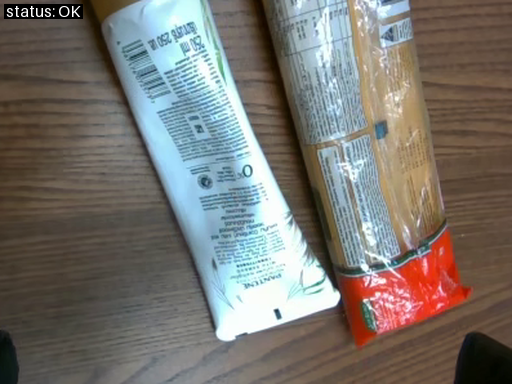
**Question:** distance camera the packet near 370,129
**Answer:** Approximately 0.229m.

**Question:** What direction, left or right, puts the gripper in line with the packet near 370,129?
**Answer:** Right.

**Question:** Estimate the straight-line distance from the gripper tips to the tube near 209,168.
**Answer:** Approximately 0.123m.

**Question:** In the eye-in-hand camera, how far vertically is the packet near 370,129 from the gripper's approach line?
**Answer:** 0.010m up.

